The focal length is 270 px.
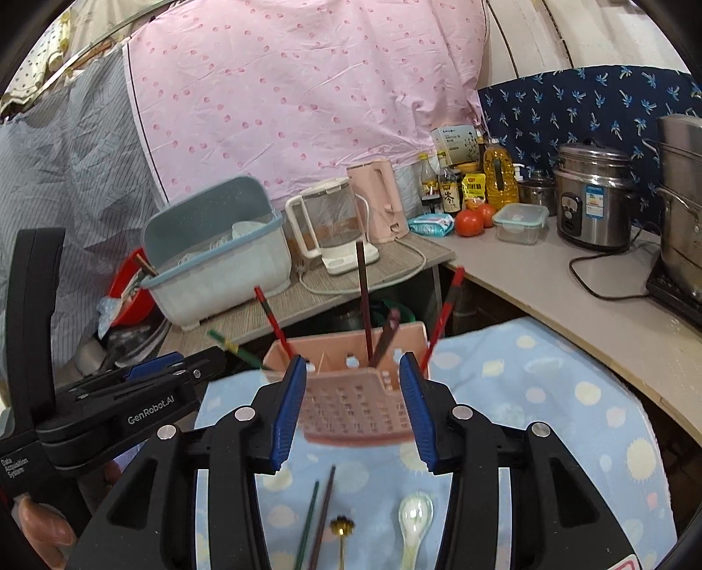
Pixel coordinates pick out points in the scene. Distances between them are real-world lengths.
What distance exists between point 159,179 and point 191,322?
0.479 metres

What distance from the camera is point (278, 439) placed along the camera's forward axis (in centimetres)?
7.2

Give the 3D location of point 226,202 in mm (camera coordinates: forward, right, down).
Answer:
(699, -369, -269)

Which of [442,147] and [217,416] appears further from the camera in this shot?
[442,147]

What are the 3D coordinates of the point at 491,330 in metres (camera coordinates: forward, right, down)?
(0.454, 0.255, 0.065)

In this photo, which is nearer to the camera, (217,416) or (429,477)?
(429,477)

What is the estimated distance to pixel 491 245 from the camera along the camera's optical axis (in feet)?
2.163

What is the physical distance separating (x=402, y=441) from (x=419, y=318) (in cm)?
59.2

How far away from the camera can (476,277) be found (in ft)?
1.818

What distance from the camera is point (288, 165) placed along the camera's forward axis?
78.2 cm

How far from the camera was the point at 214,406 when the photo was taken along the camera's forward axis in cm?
45.6

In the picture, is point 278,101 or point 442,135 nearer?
point 278,101

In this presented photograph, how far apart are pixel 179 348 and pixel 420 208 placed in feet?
3.098

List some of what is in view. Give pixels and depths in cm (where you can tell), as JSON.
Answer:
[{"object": "gold spoon", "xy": [342, 533]}, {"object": "blue dotted cloth", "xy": [549, 395], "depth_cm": 29.1}, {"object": "white spoon", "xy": [415, 520], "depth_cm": 21.2}, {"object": "dark chopstick", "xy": [323, 513], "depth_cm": 24.5}]

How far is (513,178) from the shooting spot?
708mm

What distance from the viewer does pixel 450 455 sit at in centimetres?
6.4

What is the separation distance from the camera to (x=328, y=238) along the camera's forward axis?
0.722 m

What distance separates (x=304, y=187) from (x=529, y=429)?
883 millimetres
